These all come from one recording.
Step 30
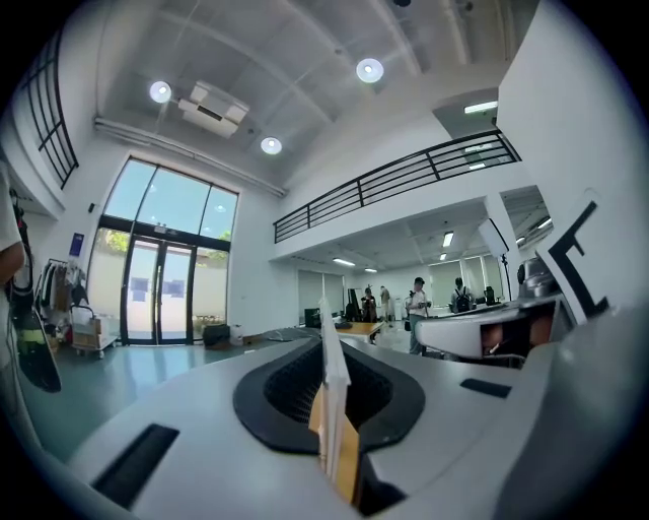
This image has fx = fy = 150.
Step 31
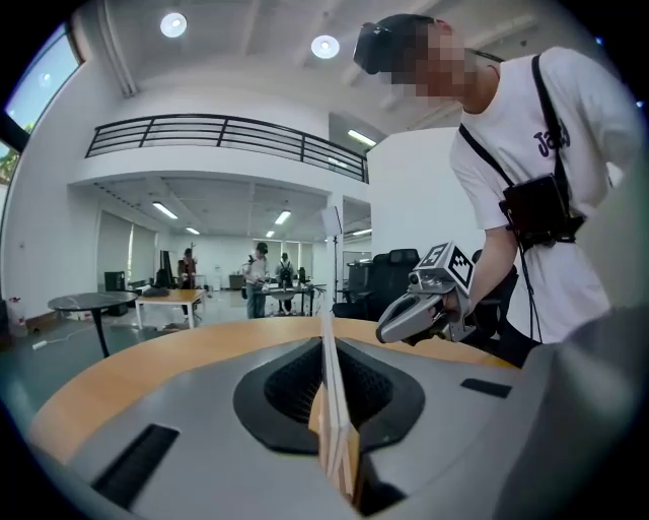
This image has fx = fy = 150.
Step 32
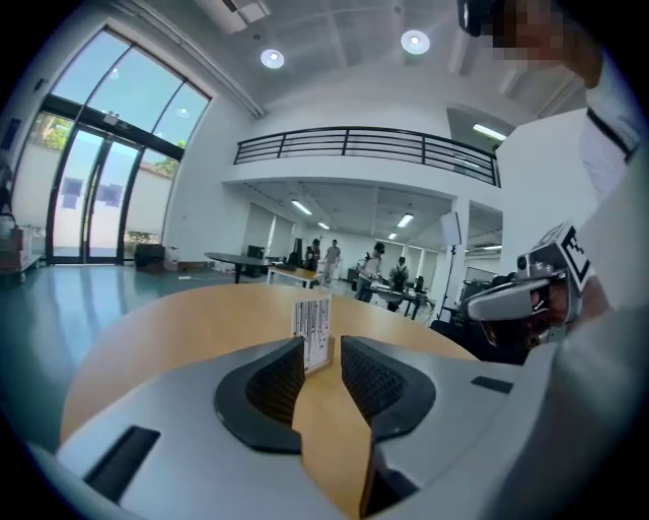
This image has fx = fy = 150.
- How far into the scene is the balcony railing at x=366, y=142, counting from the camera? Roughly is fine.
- 8 feet
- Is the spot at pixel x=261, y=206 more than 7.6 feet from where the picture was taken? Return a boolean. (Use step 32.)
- true
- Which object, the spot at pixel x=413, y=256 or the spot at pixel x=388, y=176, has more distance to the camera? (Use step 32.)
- the spot at pixel x=413, y=256
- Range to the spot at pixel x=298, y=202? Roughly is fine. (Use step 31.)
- 11 feet
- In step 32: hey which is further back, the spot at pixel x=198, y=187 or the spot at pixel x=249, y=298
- the spot at pixel x=198, y=187
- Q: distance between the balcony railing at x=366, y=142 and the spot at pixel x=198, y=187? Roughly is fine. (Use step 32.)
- 12 feet
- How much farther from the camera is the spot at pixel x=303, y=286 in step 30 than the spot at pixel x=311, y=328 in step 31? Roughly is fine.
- 16 feet
